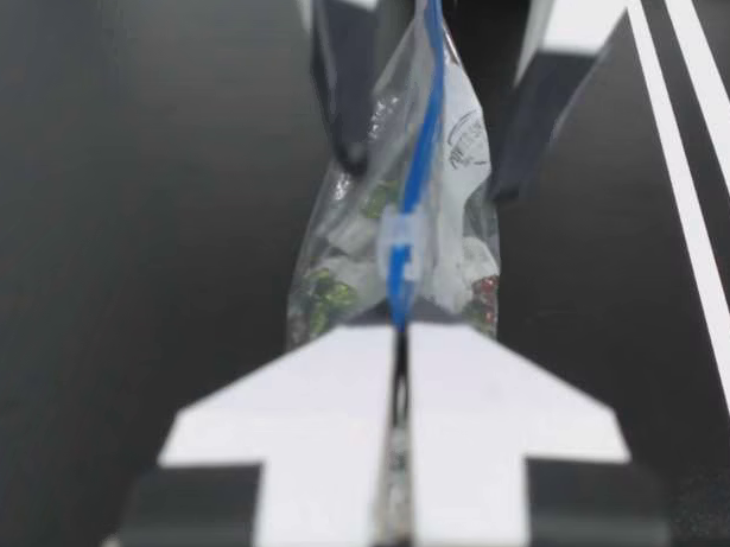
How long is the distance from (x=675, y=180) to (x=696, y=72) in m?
0.101

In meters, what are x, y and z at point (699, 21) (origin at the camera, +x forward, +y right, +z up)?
(0.491, 0.220, 0.166)

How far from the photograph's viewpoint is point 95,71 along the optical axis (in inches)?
17.55

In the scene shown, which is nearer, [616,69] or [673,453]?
[673,453]

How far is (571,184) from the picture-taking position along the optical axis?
0.397 m

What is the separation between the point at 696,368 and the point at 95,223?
28.6 cm

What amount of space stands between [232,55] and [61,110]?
0.104 m

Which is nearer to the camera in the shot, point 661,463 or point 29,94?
point 661,463

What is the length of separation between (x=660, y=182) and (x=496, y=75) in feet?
0.399

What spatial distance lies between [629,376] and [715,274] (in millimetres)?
79

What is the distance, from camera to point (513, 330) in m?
0.336

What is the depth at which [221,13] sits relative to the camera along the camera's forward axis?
0.483 meters

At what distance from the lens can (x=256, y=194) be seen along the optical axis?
1.266ft

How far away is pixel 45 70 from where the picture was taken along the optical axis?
445 mm

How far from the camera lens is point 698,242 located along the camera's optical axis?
0.370 meters

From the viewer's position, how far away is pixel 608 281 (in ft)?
1.162

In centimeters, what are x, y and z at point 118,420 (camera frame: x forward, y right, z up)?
(30.7, -9.9, -5.9)

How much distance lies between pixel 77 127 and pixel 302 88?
0.411ft

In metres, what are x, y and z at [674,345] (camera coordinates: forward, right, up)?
(0.331, 0.137, -0.032)

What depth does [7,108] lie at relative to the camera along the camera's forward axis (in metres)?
0.423
